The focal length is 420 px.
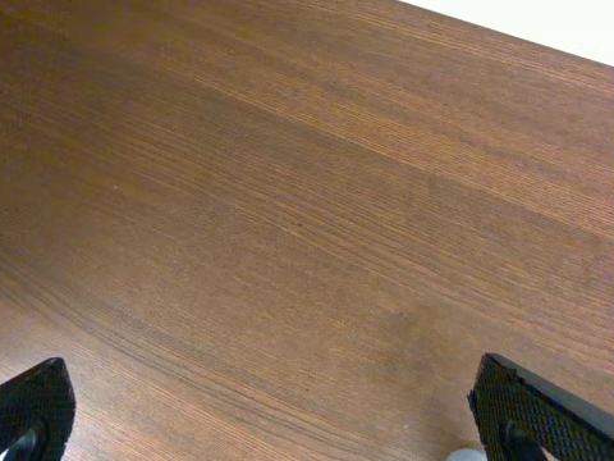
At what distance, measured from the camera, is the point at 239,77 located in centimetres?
41.3

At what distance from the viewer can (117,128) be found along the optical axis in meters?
0.414

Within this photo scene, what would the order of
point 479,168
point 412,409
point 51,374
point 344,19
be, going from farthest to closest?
point 344,19, point 479,168, point 412,409, point 51,374

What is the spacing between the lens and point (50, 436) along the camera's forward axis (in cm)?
8.2

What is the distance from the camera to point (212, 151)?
405 millimetres

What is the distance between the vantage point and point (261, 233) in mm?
391

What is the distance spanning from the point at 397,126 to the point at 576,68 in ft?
0.552

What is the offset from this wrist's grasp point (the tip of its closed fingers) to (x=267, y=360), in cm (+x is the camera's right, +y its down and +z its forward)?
(-2.8, 8.4, 28.1)

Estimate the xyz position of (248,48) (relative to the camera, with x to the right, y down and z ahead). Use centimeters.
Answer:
(-6.0, -18.5, 41.7)

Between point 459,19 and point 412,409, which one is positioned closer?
point 412,409

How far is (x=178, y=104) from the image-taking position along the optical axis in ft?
1.358

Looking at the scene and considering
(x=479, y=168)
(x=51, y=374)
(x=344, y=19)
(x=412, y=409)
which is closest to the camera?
(x=51, y=374)

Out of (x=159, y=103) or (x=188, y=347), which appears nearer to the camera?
(x=188, y=347)

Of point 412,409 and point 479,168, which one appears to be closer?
point 412,409

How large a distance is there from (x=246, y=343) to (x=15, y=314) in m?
0.239

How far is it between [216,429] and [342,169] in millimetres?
265

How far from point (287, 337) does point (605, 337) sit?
0.881 ft

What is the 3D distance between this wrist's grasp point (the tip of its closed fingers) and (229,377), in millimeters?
305

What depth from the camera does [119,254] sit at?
0.397m

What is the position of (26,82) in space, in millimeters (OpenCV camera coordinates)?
(-306, -161, 428)

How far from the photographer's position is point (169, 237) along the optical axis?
15.61 inches

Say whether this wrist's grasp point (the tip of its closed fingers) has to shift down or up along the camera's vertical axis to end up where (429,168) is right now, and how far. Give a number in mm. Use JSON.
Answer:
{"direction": "up", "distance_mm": 91}

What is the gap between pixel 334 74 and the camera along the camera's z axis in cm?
40.7

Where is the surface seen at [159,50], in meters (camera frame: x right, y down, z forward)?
(-0.155, -0.188, 0.423)

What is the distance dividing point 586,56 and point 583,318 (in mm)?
233

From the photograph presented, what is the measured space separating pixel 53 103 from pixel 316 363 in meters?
0.381

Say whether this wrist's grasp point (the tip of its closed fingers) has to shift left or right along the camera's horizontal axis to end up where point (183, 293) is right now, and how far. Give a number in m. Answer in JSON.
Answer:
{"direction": "left", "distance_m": 0.110}
